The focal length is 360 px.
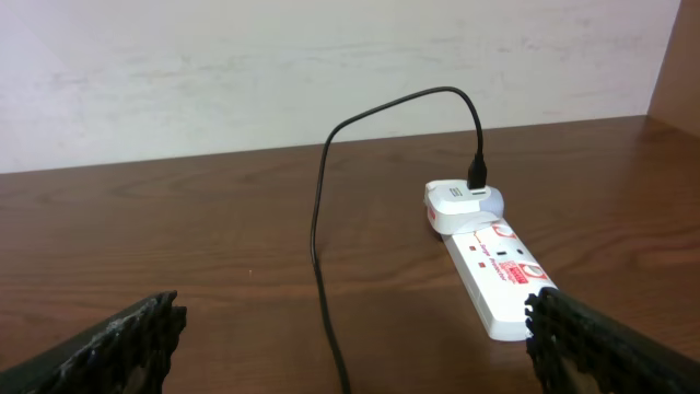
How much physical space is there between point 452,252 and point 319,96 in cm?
35.4

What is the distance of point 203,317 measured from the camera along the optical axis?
0.31 meters

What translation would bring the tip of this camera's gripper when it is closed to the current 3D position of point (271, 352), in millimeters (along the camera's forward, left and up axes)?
(181, 58, -88)

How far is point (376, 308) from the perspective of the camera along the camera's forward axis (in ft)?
0.99

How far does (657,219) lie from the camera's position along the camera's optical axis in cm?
36.6

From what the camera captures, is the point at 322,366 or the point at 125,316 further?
the point at 322,366

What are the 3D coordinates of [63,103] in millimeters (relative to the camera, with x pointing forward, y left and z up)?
(560, 451, 146)

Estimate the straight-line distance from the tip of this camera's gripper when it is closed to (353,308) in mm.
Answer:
220

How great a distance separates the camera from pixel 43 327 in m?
0.32

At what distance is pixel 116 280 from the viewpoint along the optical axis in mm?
368

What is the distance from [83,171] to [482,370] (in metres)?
0.69

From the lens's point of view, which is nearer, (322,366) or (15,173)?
(322,366)

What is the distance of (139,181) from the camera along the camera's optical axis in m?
0.57

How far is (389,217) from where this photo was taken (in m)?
0.41

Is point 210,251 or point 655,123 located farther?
point 655,123

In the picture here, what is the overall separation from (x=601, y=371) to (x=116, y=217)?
1.798 ft

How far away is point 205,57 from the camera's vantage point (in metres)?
0.54

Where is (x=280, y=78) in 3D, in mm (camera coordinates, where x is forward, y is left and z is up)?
(561, 105, 185)

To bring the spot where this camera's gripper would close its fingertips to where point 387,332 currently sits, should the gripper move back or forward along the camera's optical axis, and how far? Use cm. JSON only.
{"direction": "forward", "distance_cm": 18.6}

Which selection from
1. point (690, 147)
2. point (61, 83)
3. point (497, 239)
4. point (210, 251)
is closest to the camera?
point (497, 239)

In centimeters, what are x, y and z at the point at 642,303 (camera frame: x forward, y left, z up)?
(28.4, -23.9, -8.8)

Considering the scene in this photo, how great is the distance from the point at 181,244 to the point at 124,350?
365 mm

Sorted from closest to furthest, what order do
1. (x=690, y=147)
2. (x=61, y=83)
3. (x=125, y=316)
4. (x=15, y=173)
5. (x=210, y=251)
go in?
(x=125, y=316) < (x=210, y=251) < (x=690, y=147) < (x=61, y=83) < (x=15, y=173)

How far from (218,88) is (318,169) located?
0.21 metres

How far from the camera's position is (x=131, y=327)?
0.08m

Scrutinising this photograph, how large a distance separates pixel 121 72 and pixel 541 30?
65.4 cm

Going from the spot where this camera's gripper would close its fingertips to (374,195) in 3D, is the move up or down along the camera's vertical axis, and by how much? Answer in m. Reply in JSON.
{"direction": "up", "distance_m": 0.035}
